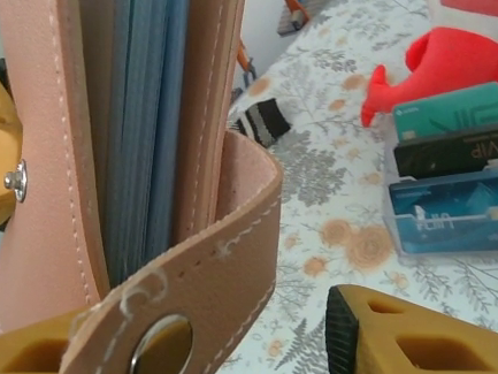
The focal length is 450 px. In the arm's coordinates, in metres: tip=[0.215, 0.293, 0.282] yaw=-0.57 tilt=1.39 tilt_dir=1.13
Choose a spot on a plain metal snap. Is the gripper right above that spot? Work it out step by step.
Plain metal snap: at (162, 355)
Spot straight below the gripper: (246, 309)
Offset right in the picture ~ -0.001 m
Offset up in the picture ~ -0.019 m
Picture right, in the arm's axes = (cos(yaw), sin(yaw)) = (cos(-0.57), sin(-0.57)) = (0.842, -0.540)
Picture up, in the arm's axes = (-sin(yaw), cos(yaw)) = (0.540, 0.842)
Move = offset right * picture right + offset up * picture up = -0.001 * (0.842, -0.540) + (-0.019) * (0.540, 0.842) = (-0.011, -0.015) m
Goal = tip + move = (0.215, 0.293) + (-0.011, -0.015) = (0.204, 0.278) m
Length of the move = sqrt((-0.011)**2 + (-0.015)**2) = 0.019 m
Lined up (within 0.02 m)? 0.019 < 0.02, so yes
